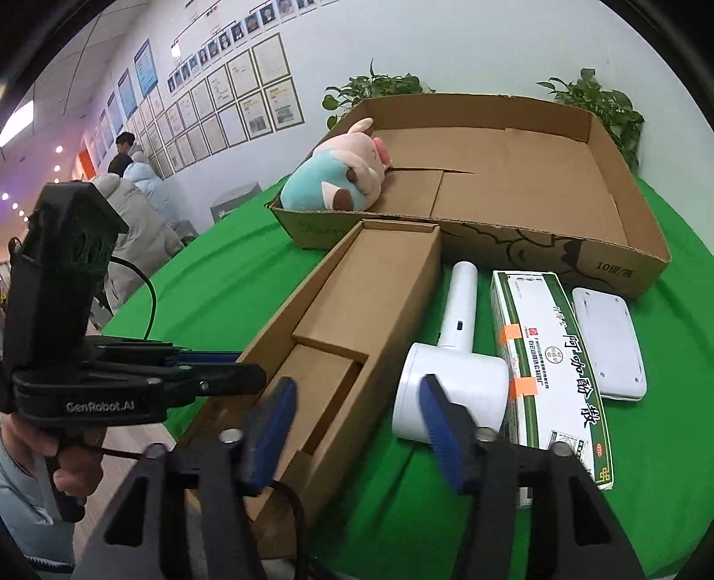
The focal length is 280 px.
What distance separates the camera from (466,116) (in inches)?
16.23

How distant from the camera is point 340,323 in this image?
0.193m

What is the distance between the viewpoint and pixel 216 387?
4.97 inches

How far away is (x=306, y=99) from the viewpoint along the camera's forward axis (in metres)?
1.237

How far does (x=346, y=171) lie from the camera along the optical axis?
29.1 cm

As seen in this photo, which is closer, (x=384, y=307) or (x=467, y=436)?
(x=467, y=436)

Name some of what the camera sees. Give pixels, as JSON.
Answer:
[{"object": "white hair dryer", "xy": [455, 353]}, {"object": "big cardboard tray", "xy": [625, 268]}]

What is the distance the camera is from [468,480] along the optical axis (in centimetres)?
6.6

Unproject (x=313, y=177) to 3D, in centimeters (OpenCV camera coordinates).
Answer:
(-5.1, -15.1, 29.0)

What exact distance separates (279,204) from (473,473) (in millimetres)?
345

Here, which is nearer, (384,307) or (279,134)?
(384,307)

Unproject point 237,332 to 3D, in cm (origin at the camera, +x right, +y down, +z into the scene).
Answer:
(-13.3, 2.7, 28.1)

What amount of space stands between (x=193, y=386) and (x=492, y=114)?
605mm

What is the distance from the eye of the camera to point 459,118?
0.420 m

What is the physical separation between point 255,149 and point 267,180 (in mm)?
269

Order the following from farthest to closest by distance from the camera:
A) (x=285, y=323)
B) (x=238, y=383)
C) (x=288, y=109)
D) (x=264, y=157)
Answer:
(x=264, y=157) → (x=288, y=109) → (x=285, y=323) → (x=238, y=383)

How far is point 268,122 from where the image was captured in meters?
1.427

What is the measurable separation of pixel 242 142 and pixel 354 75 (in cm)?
101.9
